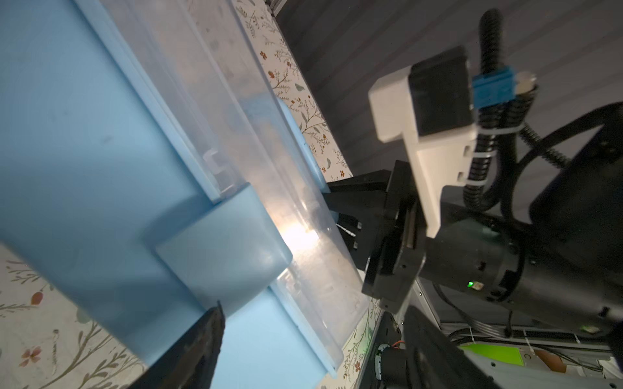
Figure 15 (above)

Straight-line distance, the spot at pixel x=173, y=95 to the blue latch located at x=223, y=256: 70 millimeters.
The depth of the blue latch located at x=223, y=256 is 102 millimeters.
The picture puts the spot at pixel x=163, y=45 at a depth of 95 millimeters.
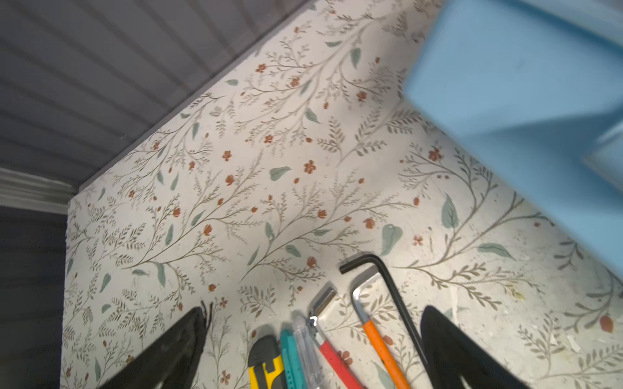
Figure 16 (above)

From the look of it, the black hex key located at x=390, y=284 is 211 millimeters from the camera.
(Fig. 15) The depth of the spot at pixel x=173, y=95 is 96 millimeters.
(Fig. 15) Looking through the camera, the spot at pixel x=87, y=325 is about 184 millimeters away.
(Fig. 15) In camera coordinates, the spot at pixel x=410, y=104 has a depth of 111 millimeters.
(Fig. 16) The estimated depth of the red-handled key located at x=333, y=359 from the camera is 212 millimeters.
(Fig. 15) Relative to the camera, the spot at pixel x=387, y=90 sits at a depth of 113 millimeters.
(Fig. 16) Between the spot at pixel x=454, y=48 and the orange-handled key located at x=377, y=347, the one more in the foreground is the spot at pixel x=454, y=48.
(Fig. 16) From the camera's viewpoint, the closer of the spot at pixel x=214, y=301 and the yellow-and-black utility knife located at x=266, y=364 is the yellow-and-black utility knife located at x=266, y=364.
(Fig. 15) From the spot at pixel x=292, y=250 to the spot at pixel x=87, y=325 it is 197 millimeters.
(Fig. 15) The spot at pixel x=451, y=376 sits 63 millimeters from the camera.
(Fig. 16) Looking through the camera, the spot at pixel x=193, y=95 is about 432 millimeters away.
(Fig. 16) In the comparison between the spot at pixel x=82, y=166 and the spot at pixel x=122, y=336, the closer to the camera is the spot at pixel x=122, y=336.
